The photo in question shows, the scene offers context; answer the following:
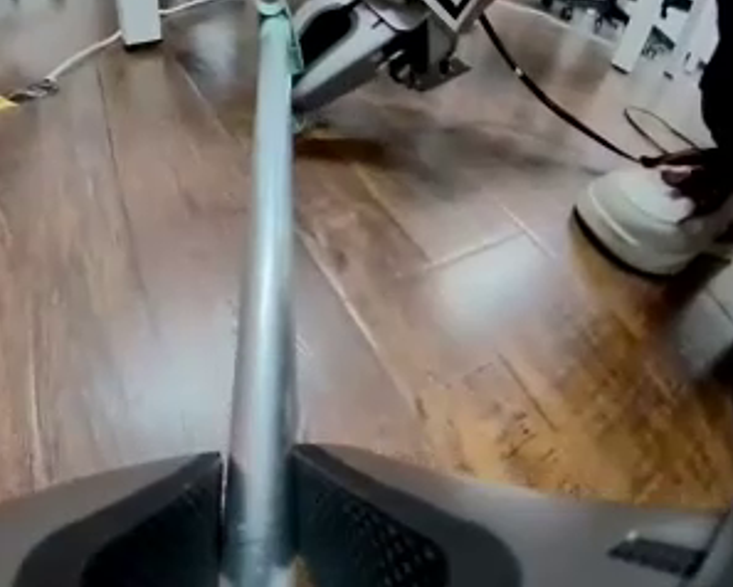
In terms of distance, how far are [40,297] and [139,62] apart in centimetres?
36.8

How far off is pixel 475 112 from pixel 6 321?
488 mm

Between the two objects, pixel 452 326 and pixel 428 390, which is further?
pixel 452 326

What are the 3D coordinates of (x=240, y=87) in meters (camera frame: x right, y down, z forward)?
(-0.122, -0.223, 0.347)

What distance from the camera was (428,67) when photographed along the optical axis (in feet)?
1.028

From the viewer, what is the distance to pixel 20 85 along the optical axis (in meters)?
0.266

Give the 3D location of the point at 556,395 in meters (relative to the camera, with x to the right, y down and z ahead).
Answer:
(0.109, 0.057, 0.213)

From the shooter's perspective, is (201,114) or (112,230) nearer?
(112,230)

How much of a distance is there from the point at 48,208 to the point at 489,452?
0.994ft

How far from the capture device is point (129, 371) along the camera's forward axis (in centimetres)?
14.9

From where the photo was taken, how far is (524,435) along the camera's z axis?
19.3 cm

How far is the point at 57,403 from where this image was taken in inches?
4.97

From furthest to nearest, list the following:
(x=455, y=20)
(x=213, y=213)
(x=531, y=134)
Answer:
(x=531, y=134), (x=455, y=20), (x=213, y=213)

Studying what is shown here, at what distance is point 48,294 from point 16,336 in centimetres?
3.1

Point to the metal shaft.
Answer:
(262, 262)

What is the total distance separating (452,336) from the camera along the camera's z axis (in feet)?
0.713

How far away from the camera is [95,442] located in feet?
0.409

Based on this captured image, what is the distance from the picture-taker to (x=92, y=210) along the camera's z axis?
19.5cm
